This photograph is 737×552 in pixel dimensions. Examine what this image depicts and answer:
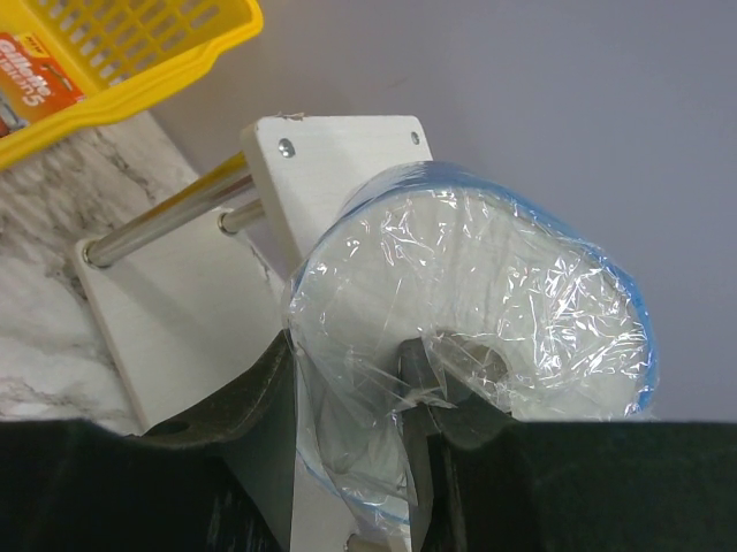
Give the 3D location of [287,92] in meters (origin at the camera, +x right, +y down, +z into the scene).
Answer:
(-0.094, -0.206, 0.500)

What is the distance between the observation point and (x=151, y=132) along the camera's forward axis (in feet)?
1.899

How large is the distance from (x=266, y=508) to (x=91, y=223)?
0.531 metres

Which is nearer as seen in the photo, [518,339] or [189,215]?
[518,339]

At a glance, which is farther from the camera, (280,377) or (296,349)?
(296,349)

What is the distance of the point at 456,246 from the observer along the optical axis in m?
0.142

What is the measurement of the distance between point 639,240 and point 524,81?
20.6cm

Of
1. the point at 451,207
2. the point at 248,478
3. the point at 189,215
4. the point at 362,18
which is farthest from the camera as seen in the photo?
the point at 362,18

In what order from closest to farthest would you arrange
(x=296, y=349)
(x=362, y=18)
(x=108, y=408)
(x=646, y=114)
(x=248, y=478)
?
(x=248, y=478)
(x=296, y=349)
(x=646, y=114)
(x=362, y=18)
(x=108, y=408)

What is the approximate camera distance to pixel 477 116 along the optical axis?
1.453ft

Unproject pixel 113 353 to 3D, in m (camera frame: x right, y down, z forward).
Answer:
(-0.255, 0.074, 0.442)

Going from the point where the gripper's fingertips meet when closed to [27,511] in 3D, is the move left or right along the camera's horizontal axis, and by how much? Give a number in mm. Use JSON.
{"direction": "left", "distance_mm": 17}

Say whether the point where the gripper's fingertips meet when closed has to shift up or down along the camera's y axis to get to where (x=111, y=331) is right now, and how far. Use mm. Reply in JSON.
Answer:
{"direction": "down", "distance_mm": 32}

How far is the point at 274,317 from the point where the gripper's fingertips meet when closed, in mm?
464

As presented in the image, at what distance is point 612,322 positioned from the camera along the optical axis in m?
0.148

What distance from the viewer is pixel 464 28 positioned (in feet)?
1.307

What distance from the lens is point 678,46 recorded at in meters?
0.357

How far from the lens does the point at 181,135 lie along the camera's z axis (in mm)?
594

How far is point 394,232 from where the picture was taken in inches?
5.49

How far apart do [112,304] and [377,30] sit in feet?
1.208

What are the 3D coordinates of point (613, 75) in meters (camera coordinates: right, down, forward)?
(0.207, -0.175, 0.384)

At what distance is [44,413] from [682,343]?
68.7 cm

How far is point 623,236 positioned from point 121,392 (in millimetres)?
564

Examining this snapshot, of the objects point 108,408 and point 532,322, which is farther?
point 108,408

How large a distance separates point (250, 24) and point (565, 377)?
41.4cm

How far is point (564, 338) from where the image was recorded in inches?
5.91

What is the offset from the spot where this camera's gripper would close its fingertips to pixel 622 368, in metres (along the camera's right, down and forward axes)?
(0.090, 0.010, 0.001)
